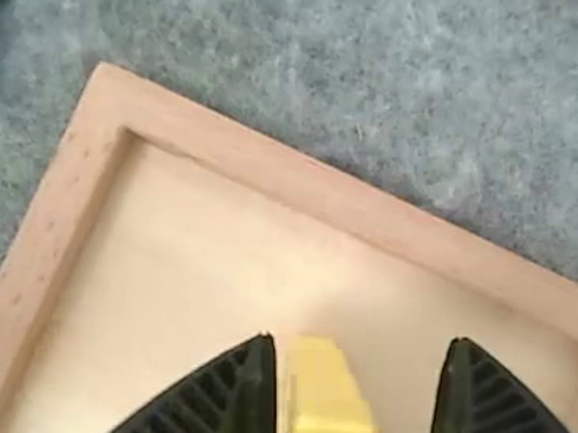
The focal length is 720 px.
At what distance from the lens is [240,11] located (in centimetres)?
14.7

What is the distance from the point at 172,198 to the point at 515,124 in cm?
7.1

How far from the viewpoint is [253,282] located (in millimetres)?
145

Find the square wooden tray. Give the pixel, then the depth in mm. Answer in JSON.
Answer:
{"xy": [378, 212], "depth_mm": 141}

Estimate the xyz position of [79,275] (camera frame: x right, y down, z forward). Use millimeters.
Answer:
(-42, 12, 145)

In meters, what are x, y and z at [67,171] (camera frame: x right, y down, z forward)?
(-0.042, -0.009, 0.139)

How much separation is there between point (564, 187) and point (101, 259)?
0.312 ft

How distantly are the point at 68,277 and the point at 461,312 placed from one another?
0.079 meters

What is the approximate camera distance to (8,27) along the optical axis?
14.6 cm

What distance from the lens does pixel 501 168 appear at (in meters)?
0.146

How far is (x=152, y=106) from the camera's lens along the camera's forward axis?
140 mm

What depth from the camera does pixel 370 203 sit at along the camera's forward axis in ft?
0.463

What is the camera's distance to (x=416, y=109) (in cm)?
14.6

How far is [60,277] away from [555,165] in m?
0.102

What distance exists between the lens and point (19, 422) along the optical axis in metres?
0.144
